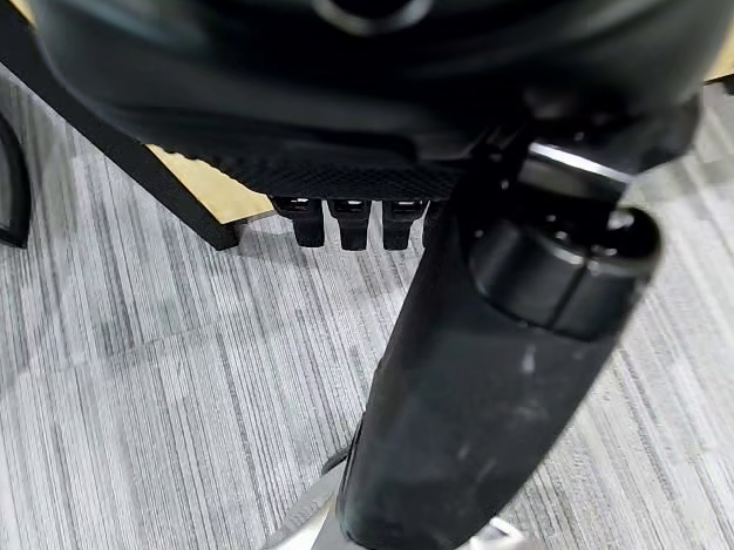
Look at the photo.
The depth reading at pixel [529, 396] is 5.8 cm.
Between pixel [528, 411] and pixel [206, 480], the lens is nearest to pixel [528, 411].
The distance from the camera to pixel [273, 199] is 11.4 cm.
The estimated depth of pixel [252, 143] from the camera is 6.3 cm.
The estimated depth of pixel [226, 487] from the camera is 56.6 cm.
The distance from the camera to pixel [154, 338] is 62.5 cm.
